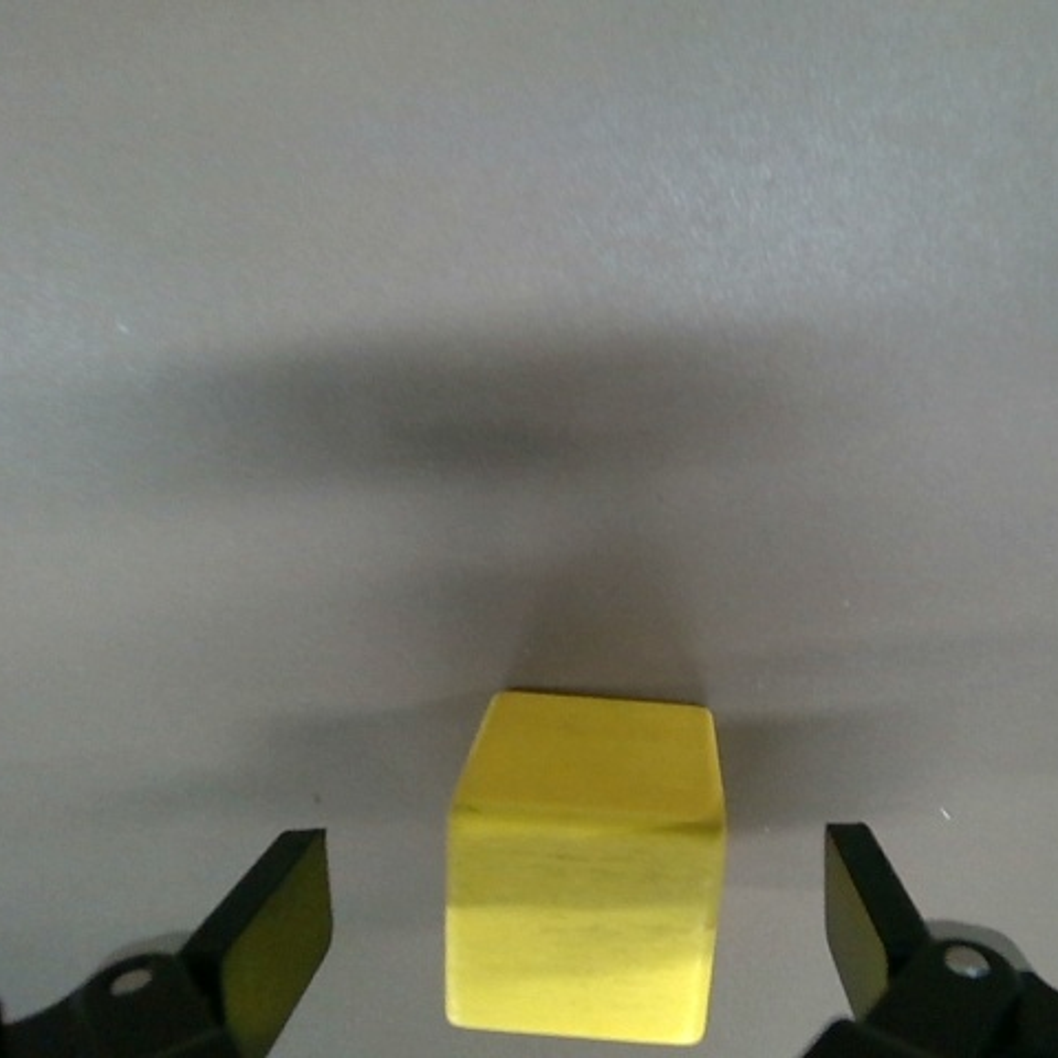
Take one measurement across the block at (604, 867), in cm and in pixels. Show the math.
Real size ≈ 5.1 cm
Opposite edges: (445, 854), (724, 877)
Apparent size = √((724 - 445)² + (877 - 854)²) = 280 px
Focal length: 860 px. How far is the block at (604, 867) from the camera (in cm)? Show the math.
Depth = focal length × real size / apparent size = 860 × 5.1 / 280 = 15.7 cm
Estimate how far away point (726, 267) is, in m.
0.170
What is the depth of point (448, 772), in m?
0.201
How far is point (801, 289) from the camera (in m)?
0.171
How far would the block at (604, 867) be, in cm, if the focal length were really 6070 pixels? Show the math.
Depth = focal length × real size / apparent size = 6070 × 5.1 / 280 = 110.6 cm
